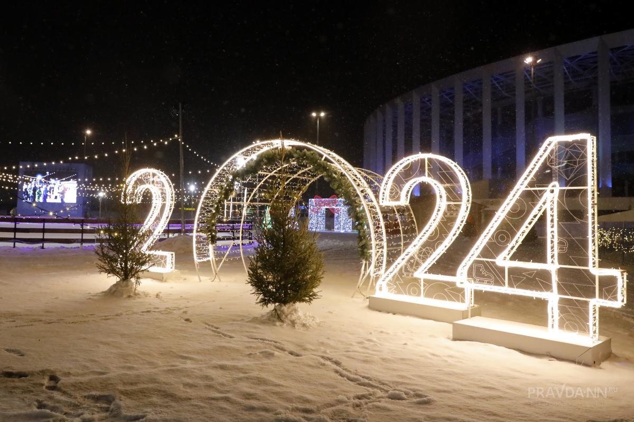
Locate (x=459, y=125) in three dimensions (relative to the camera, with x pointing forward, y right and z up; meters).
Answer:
(32.56, 10.30, 6.15)

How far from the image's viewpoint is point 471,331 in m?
6.44

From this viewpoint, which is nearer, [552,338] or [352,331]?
[552,338]

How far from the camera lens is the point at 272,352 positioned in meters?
5.60

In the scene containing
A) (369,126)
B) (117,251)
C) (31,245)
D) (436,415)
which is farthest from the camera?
(369,126)

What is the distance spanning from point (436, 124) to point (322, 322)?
98.8 ft

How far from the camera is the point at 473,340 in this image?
642cm

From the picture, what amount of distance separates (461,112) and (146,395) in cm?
3222

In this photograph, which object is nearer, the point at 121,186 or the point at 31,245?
the point at 121,186

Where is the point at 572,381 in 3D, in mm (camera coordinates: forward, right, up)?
(4898, 2776, -1853)

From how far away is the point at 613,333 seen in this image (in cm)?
747

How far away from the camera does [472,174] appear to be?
115ft

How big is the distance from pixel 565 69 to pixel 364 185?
2546 centimetres

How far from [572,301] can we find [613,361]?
14.8 ft

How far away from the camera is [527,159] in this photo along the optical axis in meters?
30.4

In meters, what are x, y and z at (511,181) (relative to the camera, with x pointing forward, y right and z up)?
(31.06, 13.35, 2.02)

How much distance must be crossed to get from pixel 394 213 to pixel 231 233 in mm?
19125

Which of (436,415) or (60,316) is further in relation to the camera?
(60,316)

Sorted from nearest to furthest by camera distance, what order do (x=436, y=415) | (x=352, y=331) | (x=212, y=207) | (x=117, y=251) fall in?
(x=436, y=415)
(x=352, y=331)
(x=117, y=251)
(x=212, y=207)

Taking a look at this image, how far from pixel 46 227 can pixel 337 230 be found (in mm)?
21123

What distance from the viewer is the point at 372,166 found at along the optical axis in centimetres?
4650

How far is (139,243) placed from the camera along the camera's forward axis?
9.88 metres

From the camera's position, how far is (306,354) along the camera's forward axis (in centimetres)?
563
